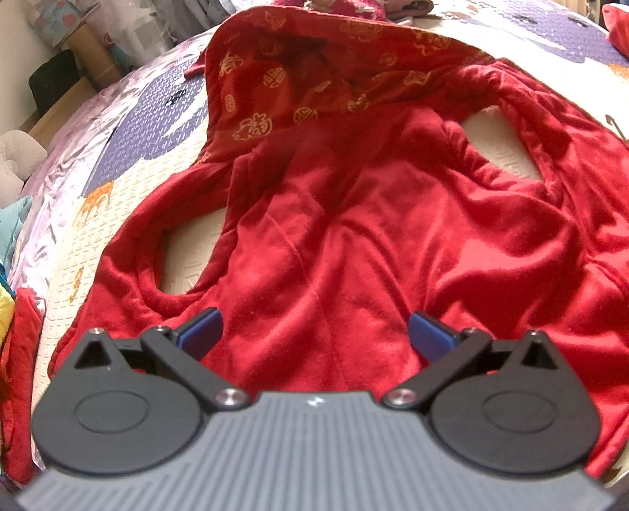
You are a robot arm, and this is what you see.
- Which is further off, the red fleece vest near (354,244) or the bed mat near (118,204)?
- the bed mat
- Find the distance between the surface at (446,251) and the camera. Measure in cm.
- roughly 16.0 cm
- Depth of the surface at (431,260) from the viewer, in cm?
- roughly 16.1 cm
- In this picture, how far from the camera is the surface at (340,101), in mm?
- roughly 256 mm
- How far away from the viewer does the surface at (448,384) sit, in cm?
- roughly 6.7 cm
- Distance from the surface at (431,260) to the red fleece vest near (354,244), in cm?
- roughly 4.9 cm
